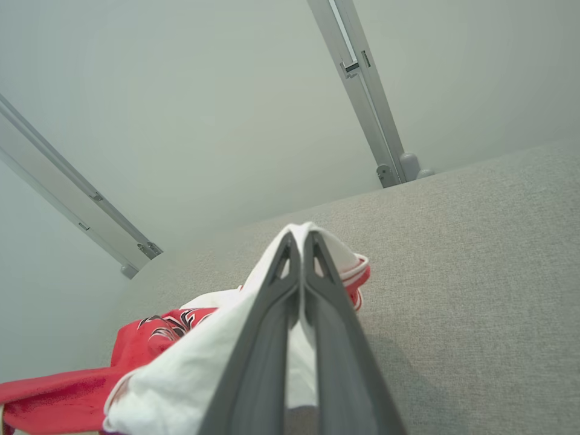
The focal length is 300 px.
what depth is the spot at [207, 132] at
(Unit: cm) 74.3 centimetres
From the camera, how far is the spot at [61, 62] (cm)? 69.3 centimetres
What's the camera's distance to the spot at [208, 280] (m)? 0.472 metres
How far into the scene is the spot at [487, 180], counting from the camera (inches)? 13.6 inches
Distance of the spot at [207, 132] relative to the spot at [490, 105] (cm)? 62.5 centimetres
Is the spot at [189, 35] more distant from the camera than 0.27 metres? yes
